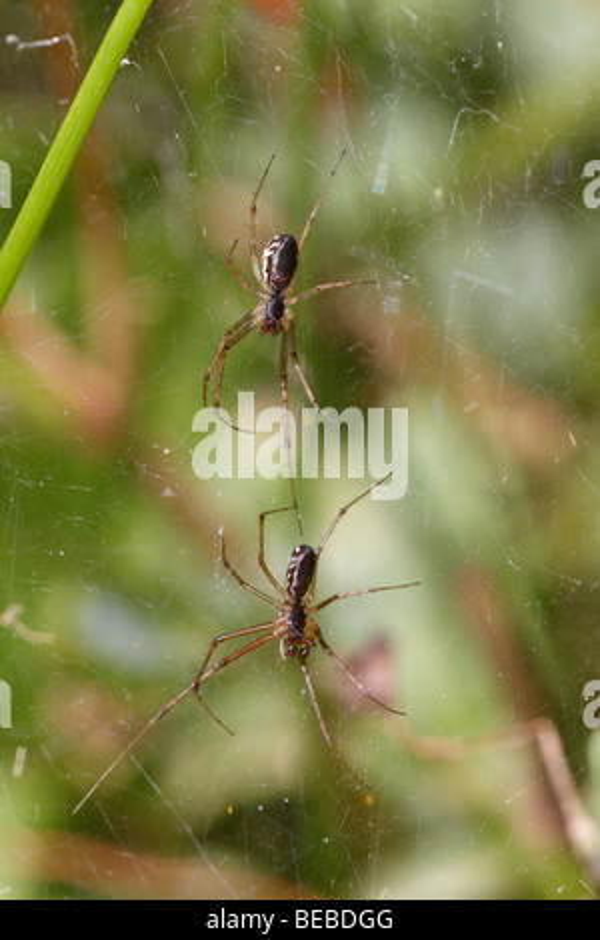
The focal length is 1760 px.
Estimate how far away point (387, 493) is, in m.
0.095
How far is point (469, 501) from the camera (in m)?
0.095
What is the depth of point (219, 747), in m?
0.095
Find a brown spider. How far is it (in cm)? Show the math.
Pixel: (279, 629)
Opposite edges: (79, 809), (383, 481)
Apparent size = sqrt((383 - 79)^2 + (809 - 481)^2) = 447 px
Real size ≈ 2.4 cm
Depth = focal length * real size / apparent size = 1760 * 2.4 / 447 = 9.4 cm
